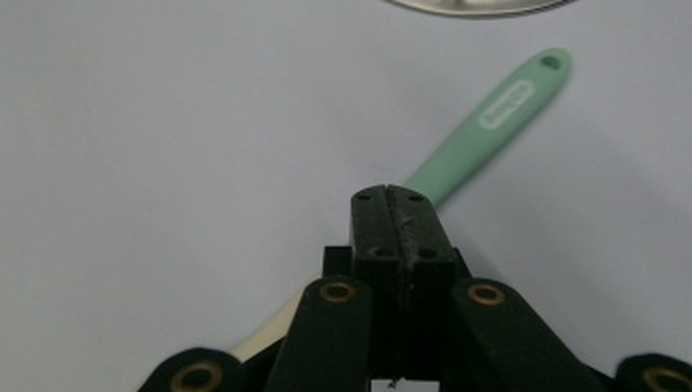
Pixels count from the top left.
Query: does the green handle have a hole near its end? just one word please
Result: yes
Query: Which sits further from the lens, the spot at pixel (456, 330) or the green handle at (485, 126)?
Result: the green handle at (485, 126)
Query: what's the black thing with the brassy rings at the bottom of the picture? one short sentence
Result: it's a robot gripper.
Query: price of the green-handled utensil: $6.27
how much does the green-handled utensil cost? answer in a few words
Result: it costs $6.27
Query: Do you think the spot at pixel (642, 225) or the spot at pixel (463, 95) is closer to the camera?
Result: the spot at pixel (642, 225)
Query: Check which of the spot at pixel (354, 87) and the spot at pixel (586, 227) is farther from the camera.
Result: the spot at pixel (354, 87)
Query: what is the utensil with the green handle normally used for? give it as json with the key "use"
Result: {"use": "preparing or cooking food"}
